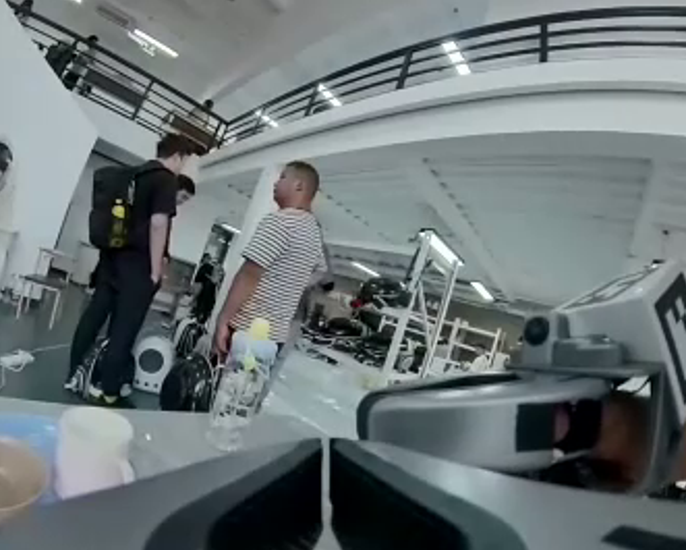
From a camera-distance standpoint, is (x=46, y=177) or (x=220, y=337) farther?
(x=46, y=177)

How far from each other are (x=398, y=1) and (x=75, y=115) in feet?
13.56

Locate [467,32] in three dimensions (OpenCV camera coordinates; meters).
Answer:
(1.143, -2.200, 2.346)

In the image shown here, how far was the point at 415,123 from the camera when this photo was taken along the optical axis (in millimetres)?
2241

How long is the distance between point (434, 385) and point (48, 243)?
3.95 m

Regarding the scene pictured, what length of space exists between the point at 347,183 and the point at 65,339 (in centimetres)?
356.2

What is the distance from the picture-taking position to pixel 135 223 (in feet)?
5.09

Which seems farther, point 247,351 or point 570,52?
point 570,52

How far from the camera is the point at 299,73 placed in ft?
17.03

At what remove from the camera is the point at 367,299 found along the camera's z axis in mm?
2188

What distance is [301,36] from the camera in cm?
456.4

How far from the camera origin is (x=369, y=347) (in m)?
2.25

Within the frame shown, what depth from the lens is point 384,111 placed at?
238.5 centimetres

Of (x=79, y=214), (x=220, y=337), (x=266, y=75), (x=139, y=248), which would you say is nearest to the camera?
(x=220, y=337)

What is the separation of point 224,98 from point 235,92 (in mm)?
431

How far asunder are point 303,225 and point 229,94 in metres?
6.57

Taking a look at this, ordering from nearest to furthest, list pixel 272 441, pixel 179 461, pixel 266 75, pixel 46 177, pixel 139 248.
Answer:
pixel 179 461 → pixel 272 441 → pixel 139 248 → pixel 46 177 → pixel 266 75

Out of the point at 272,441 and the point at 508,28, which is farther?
the point at 508,28

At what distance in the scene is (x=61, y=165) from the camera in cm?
250.7

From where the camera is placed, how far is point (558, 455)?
0.361 ft

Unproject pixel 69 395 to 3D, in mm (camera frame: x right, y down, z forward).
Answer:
(-1671, 730, 1440)

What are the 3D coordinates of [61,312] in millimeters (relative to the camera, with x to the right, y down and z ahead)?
(-3053, 384, 2641)

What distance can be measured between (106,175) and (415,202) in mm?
3270
